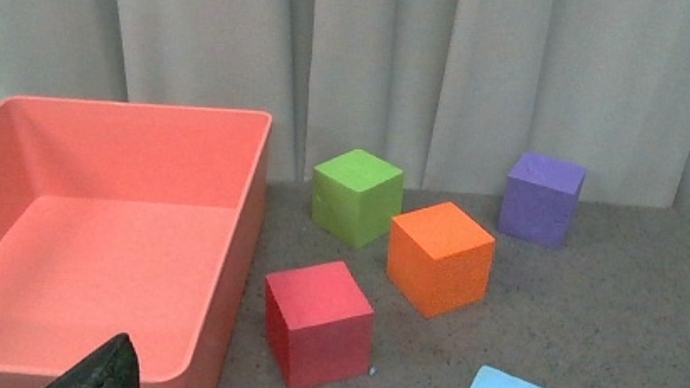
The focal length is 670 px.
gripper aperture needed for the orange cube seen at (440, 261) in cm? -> Approx. 9.4 cm.
